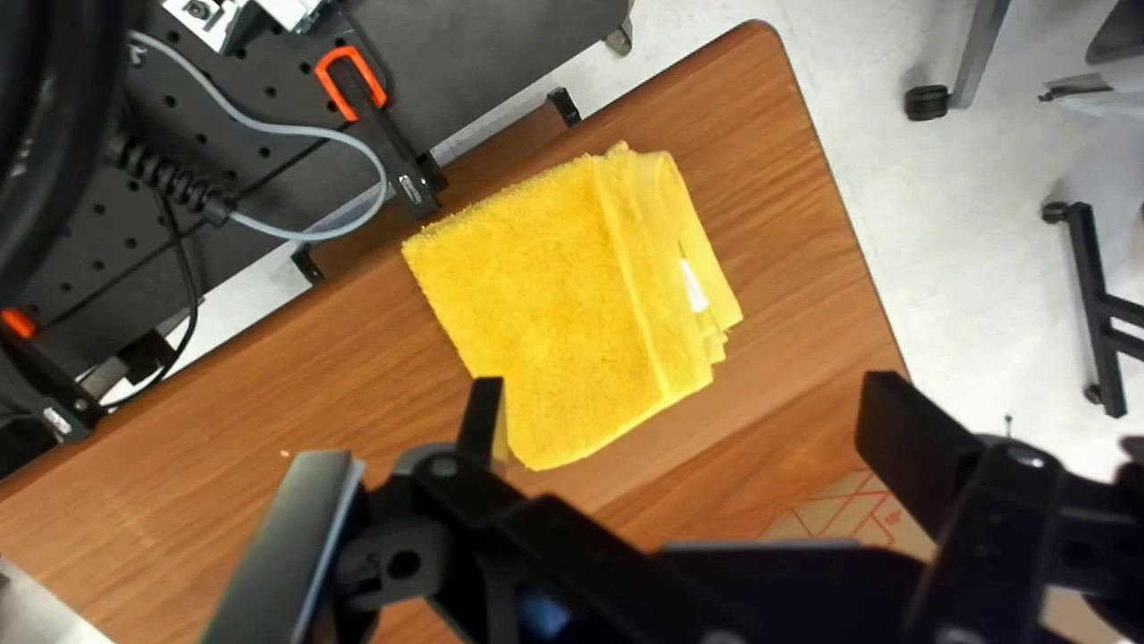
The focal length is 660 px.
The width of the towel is seventeen centimetres.
